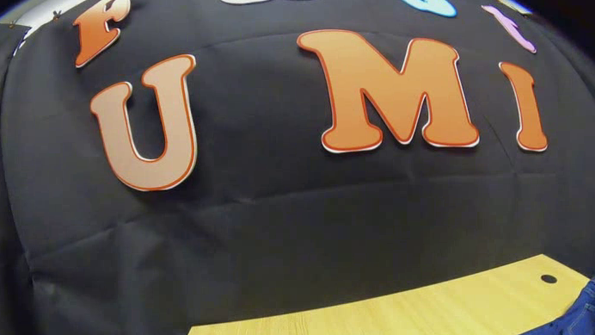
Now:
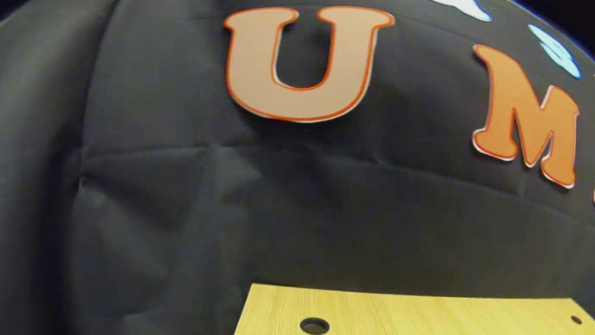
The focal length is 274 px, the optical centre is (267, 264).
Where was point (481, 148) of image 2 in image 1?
[335, 149]
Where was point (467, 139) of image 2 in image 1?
[318, 145]
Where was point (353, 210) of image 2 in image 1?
[238, 248]
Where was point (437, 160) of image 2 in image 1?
[297, 177]
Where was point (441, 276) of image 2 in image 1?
[358, 280]
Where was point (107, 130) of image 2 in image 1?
[41, 233]
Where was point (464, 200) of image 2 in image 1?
[345, 203]
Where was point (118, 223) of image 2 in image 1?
[73, 301]
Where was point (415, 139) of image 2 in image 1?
[266, 167]
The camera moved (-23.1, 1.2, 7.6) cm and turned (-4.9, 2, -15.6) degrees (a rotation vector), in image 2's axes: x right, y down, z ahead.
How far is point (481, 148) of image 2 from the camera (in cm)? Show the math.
In image 1: (335, 149)
Lens distortion: too large to triangulate
Depth ≈ 38.0 cm
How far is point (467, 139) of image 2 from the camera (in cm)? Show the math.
In image 1: (318, 145)
Lens distortion: too large to triangulate
Depth ≈ 37.9 cm
